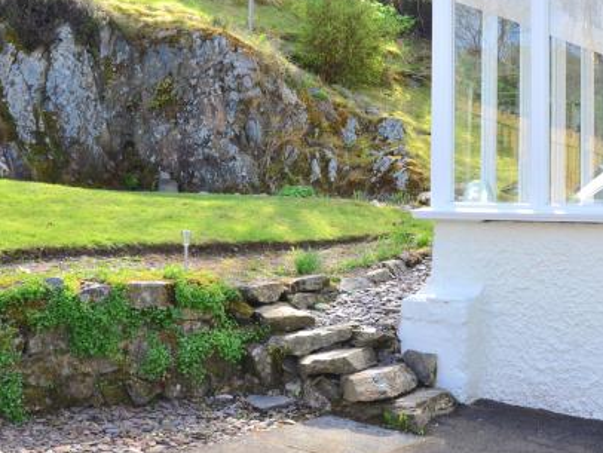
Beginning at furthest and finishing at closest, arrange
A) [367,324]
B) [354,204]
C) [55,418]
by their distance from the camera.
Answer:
[354,204]
[367,324]
[55,418]

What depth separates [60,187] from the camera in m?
9.69

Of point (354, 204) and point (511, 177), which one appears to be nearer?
point (511, 177)

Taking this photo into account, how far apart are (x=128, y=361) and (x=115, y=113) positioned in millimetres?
7157

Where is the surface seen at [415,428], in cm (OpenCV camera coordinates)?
(72, 127, 533)

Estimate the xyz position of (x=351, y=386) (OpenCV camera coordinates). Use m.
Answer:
(0.33, 1.06, 5.62)

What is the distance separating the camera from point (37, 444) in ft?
16.5

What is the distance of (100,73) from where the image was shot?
12541mm

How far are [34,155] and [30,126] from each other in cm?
47

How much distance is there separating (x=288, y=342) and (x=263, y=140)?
22.2 feet

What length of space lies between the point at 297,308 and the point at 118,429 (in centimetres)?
190

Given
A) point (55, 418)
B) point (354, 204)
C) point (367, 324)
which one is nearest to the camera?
point (55, 418)

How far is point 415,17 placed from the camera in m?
20.6

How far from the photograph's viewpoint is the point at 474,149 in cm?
620

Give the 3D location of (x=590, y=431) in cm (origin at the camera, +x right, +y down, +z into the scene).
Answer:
(184, 130, 531)

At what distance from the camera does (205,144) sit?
12.2 m

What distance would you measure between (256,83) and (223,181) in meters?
1.67

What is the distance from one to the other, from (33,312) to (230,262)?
2.35 metres

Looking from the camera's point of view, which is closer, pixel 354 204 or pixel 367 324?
pixel 367 324

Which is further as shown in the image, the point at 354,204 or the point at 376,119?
the point at 376,119

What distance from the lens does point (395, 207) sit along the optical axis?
1131cm

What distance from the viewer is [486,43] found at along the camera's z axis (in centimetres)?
612

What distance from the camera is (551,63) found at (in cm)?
577
